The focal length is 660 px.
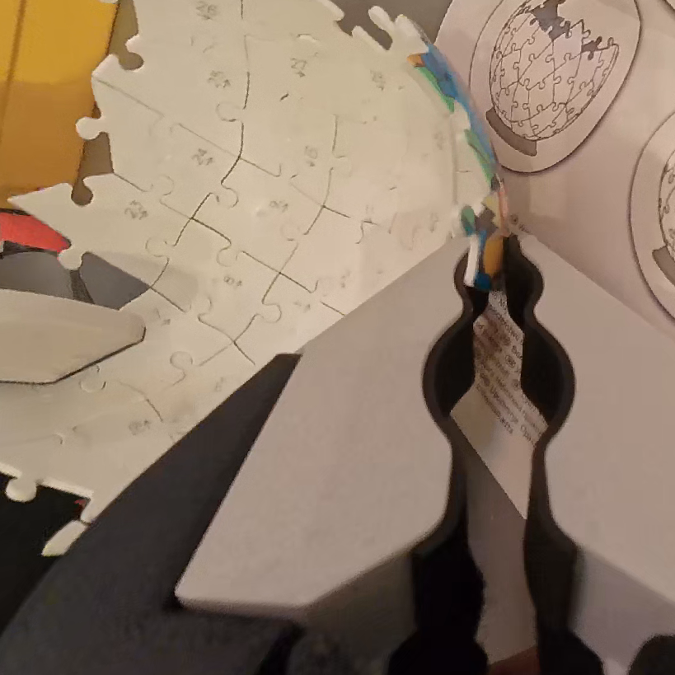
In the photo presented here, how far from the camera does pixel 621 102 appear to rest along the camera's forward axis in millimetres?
127

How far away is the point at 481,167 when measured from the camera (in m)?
0.131

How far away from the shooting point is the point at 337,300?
0.611 ft

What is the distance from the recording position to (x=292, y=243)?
0.192 m

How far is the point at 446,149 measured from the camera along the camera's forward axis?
0.484ft

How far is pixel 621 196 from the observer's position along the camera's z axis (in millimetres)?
127

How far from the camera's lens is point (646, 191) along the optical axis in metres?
0.121

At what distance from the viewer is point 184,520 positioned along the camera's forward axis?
7.9 cm

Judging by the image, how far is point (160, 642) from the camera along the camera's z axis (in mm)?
68

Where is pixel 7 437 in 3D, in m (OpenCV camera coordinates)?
(-0.072, 0.022, 0.180)
